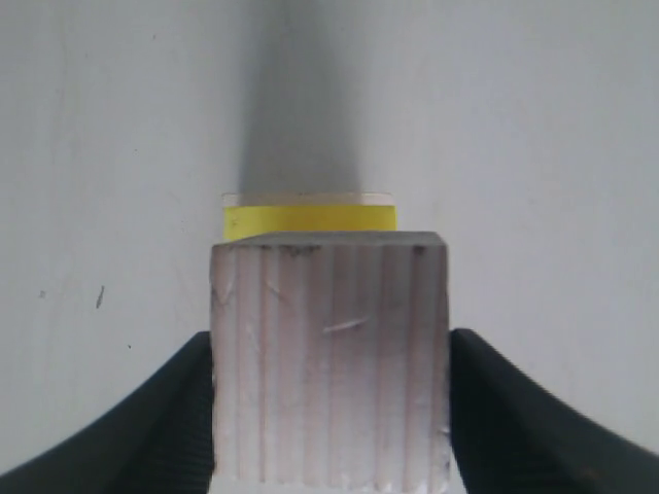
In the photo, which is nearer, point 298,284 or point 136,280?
point 298,284

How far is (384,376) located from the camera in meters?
0.10

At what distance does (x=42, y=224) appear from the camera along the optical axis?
11.92 inches

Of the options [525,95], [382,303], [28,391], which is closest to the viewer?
[382,303]

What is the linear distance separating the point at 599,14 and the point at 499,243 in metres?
0.17

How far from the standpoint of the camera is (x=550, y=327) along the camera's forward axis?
31.5 cm

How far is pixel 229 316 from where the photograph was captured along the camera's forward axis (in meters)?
0.10

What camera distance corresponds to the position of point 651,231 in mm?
327

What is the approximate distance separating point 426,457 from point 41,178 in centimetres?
29.1

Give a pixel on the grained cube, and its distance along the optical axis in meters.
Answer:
[330,355], 0.101 meters

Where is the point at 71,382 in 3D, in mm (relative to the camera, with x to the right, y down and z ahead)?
(-147, 89, 293)

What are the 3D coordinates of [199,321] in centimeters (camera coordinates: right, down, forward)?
(-7.6, 5.6, 30.1)

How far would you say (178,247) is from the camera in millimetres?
306

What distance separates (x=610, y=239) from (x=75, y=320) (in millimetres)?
329

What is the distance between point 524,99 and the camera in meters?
0.33

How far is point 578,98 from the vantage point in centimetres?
33.2

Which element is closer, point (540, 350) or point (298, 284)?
point (298, 284)

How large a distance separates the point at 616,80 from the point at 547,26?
0.188ft
